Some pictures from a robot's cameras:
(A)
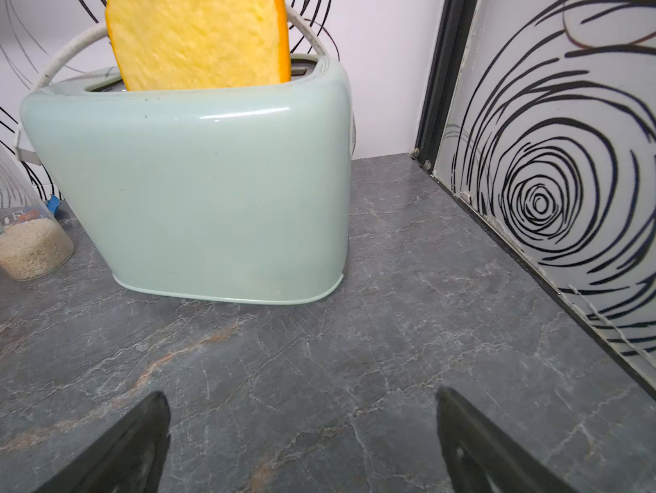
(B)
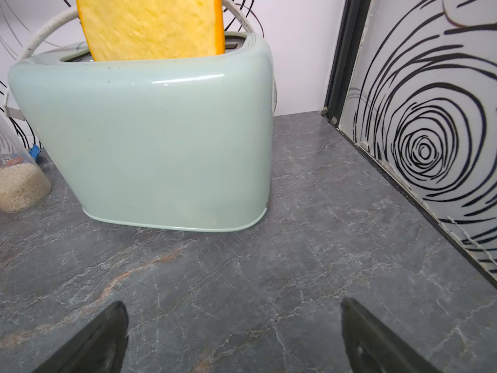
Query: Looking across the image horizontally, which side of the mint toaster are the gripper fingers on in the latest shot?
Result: right
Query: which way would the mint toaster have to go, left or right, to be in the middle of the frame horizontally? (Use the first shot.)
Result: right
